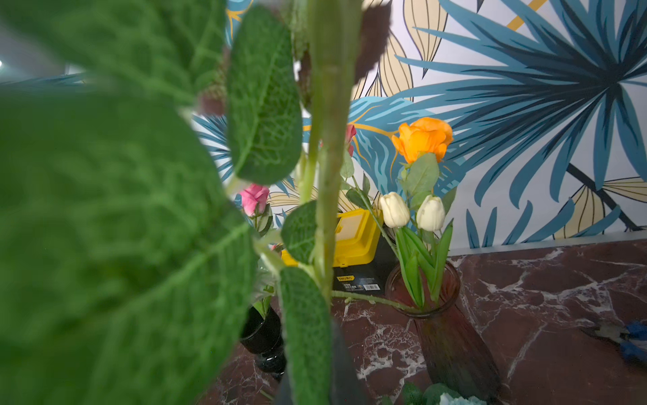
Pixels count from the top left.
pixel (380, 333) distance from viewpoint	21 in
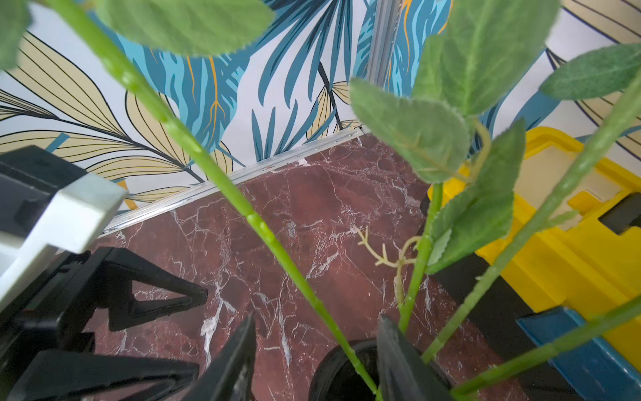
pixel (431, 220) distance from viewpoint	4 in
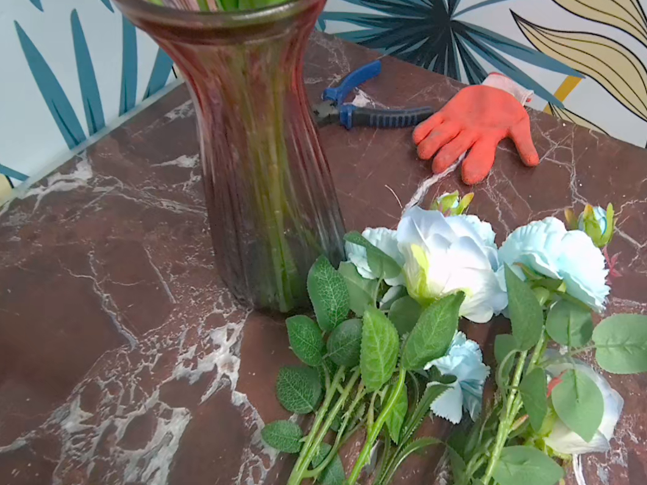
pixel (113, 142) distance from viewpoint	19 in
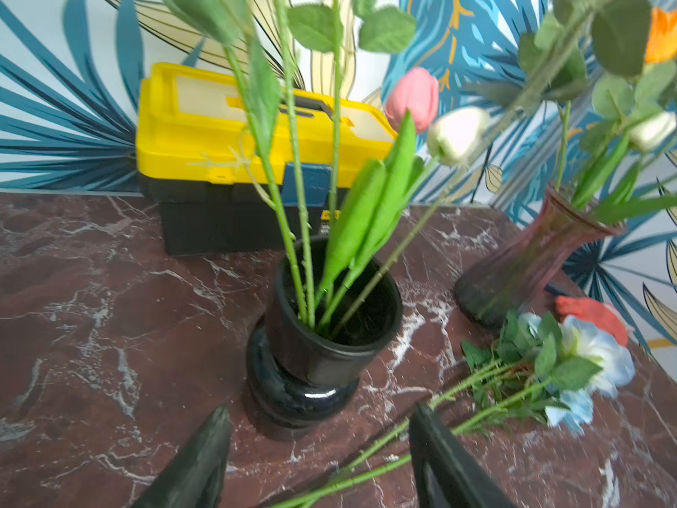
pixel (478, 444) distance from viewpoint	14 in
